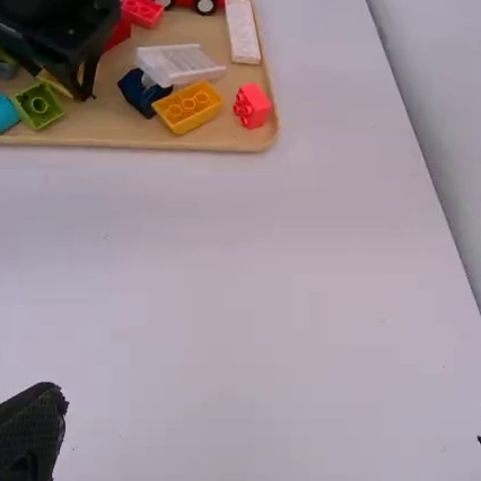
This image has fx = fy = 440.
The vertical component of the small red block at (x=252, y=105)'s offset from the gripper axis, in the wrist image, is 0.004m up.
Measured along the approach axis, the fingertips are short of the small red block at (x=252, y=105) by 0.383m.
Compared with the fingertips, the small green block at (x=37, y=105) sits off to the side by 0.212m to the left.
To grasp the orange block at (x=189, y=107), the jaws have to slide left.
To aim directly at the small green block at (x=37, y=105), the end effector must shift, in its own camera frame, up.
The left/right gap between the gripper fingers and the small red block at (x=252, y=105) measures 0.025m to the left.
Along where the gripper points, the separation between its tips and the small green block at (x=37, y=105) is 0.331m.
